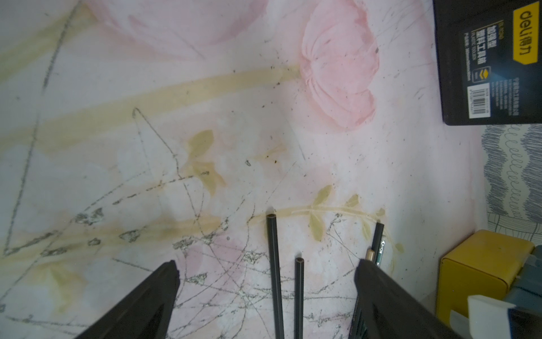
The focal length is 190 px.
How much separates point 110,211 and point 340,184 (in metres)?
0.175

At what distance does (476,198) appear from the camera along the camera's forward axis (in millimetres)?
415

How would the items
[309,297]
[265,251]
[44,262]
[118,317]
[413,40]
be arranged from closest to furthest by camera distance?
[118,317], [44,262], [265,251], [309,297], [413,40]

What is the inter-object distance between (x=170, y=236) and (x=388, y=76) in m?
0.252

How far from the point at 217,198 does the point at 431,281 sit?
1.321 feet

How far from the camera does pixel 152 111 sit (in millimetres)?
103

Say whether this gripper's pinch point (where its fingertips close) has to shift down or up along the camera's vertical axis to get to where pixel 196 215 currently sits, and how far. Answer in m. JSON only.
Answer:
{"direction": "up", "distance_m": 0.021}

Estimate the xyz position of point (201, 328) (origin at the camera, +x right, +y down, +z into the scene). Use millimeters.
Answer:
(-44, 102, 126)

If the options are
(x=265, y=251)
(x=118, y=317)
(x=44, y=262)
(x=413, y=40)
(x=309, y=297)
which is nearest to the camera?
(x=118, y=317)

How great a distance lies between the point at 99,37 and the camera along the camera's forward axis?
3.55 inches

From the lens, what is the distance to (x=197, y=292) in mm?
123

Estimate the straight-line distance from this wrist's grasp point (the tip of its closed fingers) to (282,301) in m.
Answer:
0.087

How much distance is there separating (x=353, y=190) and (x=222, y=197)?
137 millimetres

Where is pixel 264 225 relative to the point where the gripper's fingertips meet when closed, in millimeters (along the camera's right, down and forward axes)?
(-2, -8, 50)

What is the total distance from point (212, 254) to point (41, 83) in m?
0.116

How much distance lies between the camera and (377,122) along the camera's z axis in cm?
20.8

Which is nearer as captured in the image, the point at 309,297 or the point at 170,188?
the point at 170,188

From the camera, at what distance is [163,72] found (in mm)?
104

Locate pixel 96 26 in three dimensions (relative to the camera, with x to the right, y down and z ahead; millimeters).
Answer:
(-81, -61, 89)

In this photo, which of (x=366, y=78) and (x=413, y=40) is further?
(x=413, y=40)

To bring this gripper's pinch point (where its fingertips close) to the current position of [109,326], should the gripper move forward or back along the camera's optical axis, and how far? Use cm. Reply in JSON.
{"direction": "back", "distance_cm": 3.6}

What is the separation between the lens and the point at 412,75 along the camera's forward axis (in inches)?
9.29

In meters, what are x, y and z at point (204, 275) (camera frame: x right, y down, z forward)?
(-0.041, 0.068, 0.125)

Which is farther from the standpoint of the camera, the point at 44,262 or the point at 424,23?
the point at 424,23

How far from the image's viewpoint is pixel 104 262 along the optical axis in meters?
0.098

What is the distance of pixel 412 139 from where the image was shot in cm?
24.9

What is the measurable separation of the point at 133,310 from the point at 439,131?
1.294 ft
